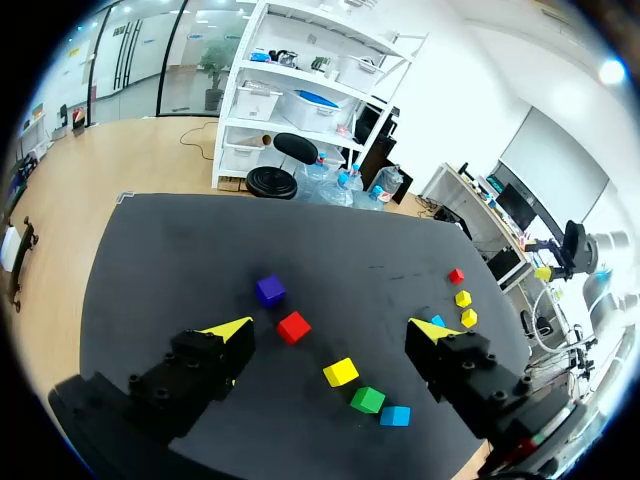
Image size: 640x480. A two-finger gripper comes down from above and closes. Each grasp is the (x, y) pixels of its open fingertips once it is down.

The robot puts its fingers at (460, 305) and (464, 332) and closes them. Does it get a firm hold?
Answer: No

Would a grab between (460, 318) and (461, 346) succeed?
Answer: No

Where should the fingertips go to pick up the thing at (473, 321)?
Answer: [[464, 307], [467, 333]]

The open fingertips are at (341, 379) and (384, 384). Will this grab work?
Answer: No

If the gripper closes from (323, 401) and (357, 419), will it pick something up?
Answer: No

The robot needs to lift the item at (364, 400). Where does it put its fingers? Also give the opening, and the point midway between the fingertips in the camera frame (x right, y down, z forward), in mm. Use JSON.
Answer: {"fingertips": [[354, 422], [372, 380]], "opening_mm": 71, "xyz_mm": [46, 215, 227]}

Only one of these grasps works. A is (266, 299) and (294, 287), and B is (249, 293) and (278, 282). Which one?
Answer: B

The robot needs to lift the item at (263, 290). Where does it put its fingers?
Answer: [[255, 278], [281, 311]]

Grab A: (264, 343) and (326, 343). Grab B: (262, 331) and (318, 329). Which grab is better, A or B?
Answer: B

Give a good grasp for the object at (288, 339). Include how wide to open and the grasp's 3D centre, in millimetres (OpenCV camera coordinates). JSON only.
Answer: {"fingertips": [[279, 316], [304, 345]], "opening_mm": 52, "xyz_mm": [-52, 116, 264]}

